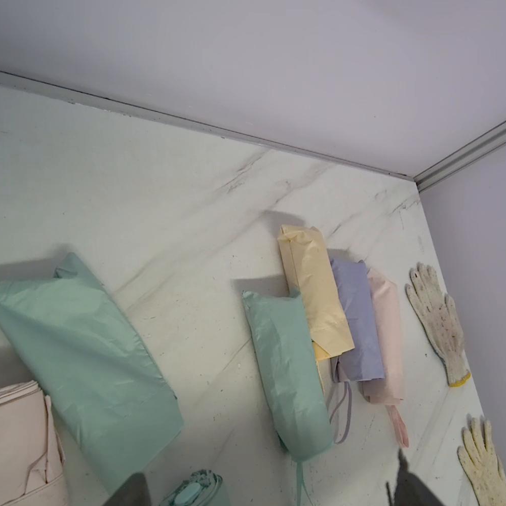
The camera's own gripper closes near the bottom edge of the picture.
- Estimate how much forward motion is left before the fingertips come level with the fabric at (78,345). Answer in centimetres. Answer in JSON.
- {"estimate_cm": 17.6}
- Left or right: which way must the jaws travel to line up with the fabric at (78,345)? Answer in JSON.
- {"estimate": "left"}
